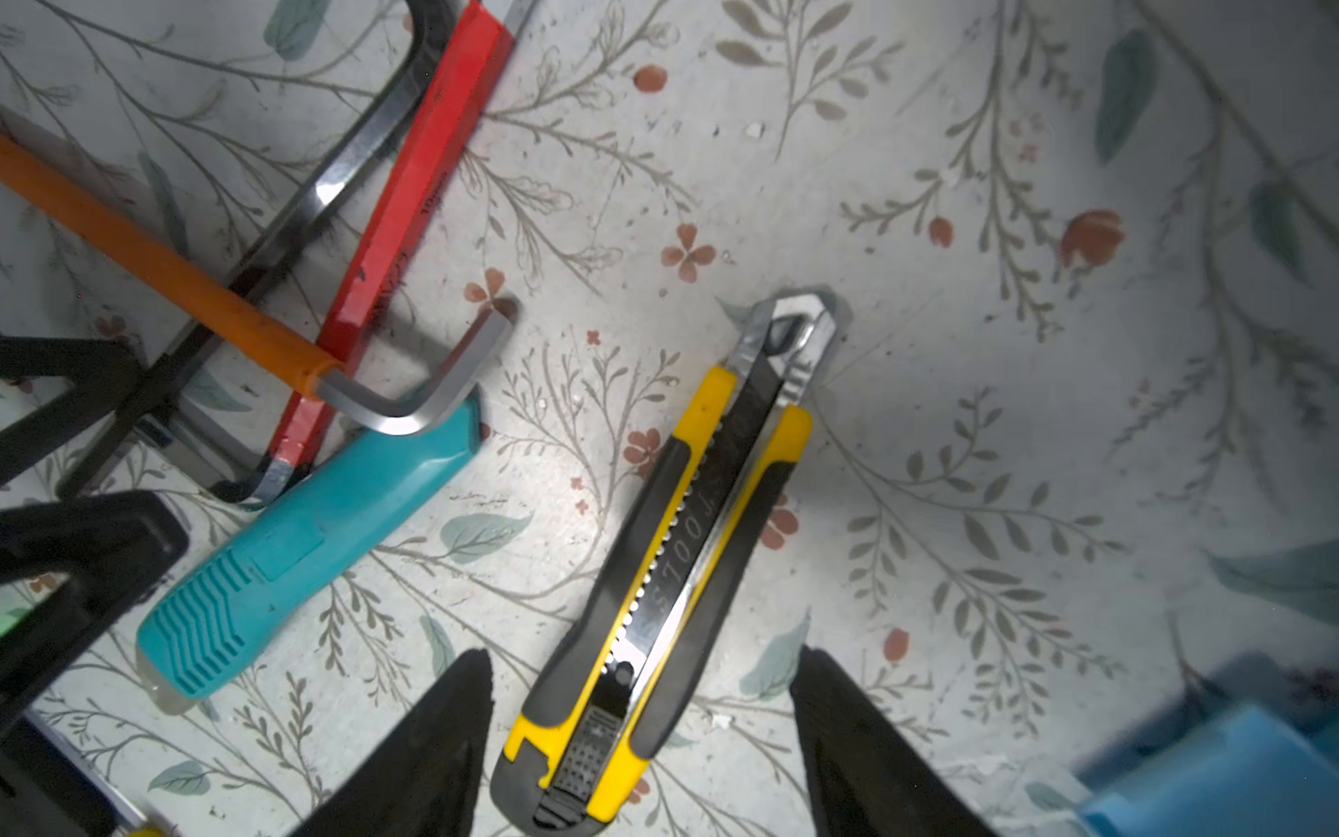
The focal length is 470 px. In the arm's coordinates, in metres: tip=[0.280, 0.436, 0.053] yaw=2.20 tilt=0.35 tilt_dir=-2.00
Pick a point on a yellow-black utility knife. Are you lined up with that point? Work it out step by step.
Yellow-black utility knife: at (674, 552)
Spot straight below the gripper: (654, 620)
Error right in the image ≈ 0.003 m
Error up in the image ≈ 0.015 m
Image right, in the arm's axes = (cos(yaw), sin(yaw)) = (cos(2.20), sin(2.20)) = (-0.589, 0.808)
Image up, in the arm's axes = (-sin(yaw), cos(yaw)) = (-0.808, -0.589)
Move = error right · image right + error up · image up = 0.003 · (-0.589, 0.808) + 0.015 · (-0.808, -0.589) = (-0.014, -0.006) m
Goal = tip + move = (0.280, 0.436) + (-0.014, -0.006) = (0.266, 0.430) m
Length of the move = √((-0.014)² + (-0.006)²) = 0.015 m
Lined up (within 0.02 m)? 0.015 < 0.02, so yes
